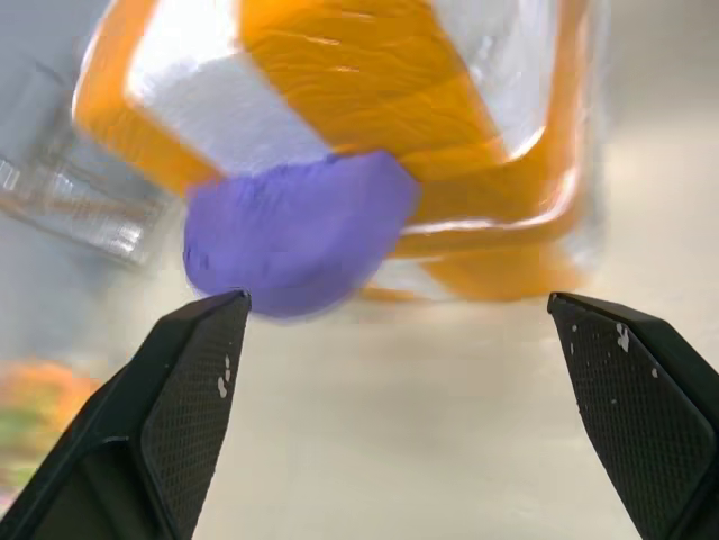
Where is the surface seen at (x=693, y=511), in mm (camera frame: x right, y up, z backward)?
(46, -33, -61)

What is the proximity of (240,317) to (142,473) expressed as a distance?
4.2cm

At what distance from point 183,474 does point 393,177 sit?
0.086 metres

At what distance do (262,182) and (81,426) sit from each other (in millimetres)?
96

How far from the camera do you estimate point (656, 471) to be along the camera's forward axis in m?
0.068

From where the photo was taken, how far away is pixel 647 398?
7.0 cm

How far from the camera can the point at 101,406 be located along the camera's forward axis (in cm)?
6.0

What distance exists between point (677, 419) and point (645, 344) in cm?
1.2

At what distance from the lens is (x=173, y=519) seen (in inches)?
2.51

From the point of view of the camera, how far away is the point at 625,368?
0.248 feet

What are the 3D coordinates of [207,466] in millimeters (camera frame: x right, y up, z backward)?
(-26, -33, -75)

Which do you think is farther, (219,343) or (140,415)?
(219,343)

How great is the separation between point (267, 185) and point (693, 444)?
0.120 metres

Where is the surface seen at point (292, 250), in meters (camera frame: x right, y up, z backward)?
(-0.019, 0.006, -0.125)

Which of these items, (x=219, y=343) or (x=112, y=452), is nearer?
(x=112, y=452)

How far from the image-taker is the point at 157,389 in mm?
62

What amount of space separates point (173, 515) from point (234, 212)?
0.099 metres

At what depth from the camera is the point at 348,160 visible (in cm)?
12.2

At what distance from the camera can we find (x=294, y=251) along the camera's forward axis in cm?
12.4

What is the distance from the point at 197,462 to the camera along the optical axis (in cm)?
7.1
